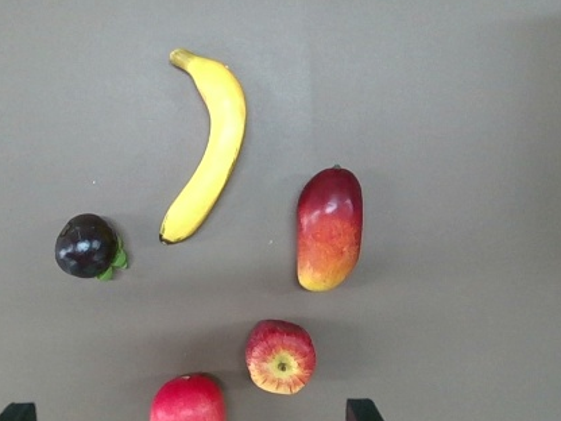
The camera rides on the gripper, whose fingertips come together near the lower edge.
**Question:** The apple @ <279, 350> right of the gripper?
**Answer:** yes

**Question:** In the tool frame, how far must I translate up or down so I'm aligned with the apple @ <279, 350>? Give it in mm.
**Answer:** 93mm down

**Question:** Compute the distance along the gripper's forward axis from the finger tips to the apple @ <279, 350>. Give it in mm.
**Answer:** about 319mm

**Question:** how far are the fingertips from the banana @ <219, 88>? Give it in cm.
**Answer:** about 38.0cm

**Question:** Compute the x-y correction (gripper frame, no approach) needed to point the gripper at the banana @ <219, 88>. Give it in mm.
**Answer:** 1mm to the right and 153mm up

